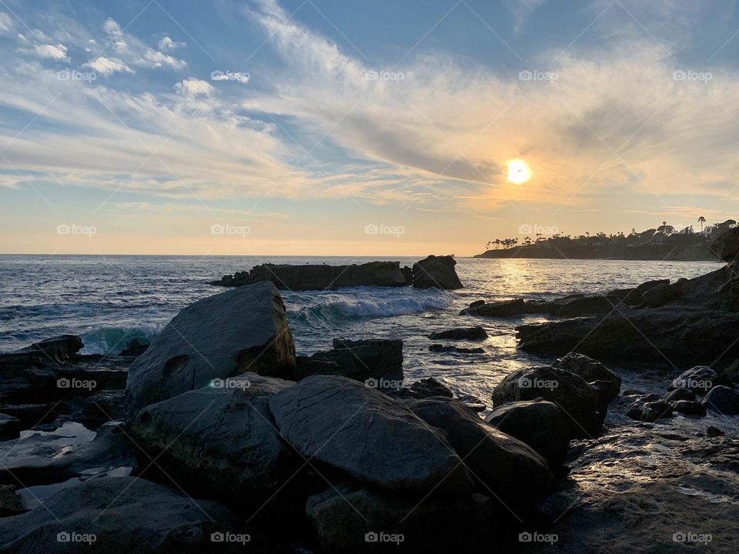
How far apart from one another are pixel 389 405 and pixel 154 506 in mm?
2631

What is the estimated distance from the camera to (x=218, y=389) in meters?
6.29

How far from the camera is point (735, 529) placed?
4.41 meters

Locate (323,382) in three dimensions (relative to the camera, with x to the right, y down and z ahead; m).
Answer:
(-0.58, 1.35, 6.05)

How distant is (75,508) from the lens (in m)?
4.55

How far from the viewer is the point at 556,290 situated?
52.2m

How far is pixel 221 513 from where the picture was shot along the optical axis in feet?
15.7

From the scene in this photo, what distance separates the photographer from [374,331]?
2577 centimetres

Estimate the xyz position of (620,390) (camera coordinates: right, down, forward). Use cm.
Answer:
(567, 257, 1074)

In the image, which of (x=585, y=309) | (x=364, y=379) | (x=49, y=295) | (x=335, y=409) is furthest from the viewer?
(x=49, y=295)

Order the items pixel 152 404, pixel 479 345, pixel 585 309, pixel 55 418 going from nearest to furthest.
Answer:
pixel 152 404, pixel 55 418, pixel 479 345, pixel 585 309

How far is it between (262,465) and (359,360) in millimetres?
7732

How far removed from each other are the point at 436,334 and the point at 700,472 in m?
16.4

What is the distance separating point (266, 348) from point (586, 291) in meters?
46.2

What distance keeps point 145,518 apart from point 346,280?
53765 millimetres

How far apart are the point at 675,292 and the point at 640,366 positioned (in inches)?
322

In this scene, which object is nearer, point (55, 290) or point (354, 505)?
point (354, 505)

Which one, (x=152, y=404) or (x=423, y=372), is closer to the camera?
(x=152, y=404)

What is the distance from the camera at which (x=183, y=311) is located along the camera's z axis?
951 centimetres

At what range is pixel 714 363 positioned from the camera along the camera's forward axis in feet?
43.9

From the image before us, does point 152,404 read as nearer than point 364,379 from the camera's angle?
Yes

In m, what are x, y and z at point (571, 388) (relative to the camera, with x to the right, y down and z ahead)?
(3.55, 1.95, 8.34)

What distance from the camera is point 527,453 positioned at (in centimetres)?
573
